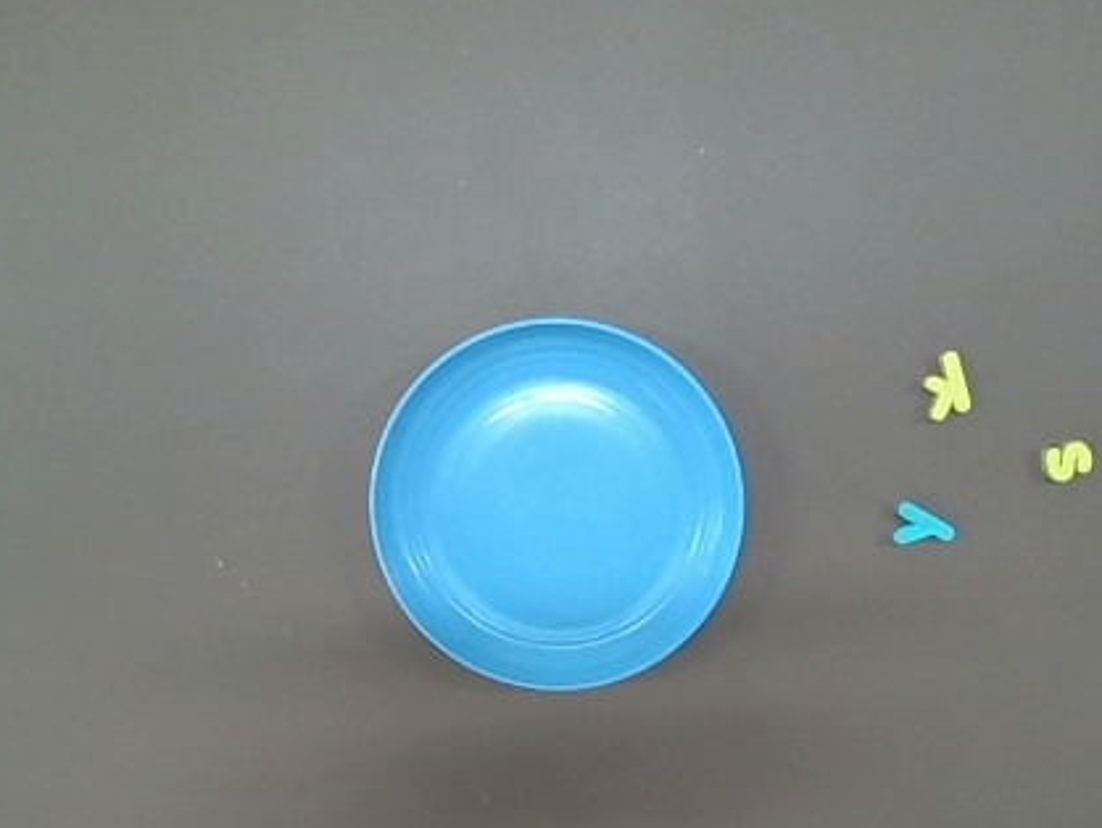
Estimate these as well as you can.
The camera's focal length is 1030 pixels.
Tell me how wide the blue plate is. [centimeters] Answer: 19.9
